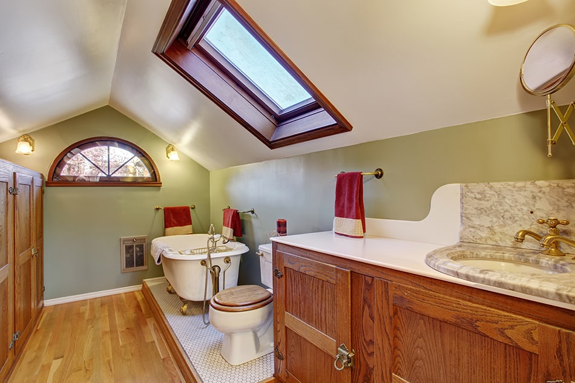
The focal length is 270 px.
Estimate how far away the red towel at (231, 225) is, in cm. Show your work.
Opposite edges: (232, 208), (232, 239)
Physical span ≈ 35.7 cm
Span in pixels = 239 − 208 = 31 px
Distance from the camera = focal length × physical span ÷ span in pixels = 270 × 35.7 ÷ 31 = 310.9 cm
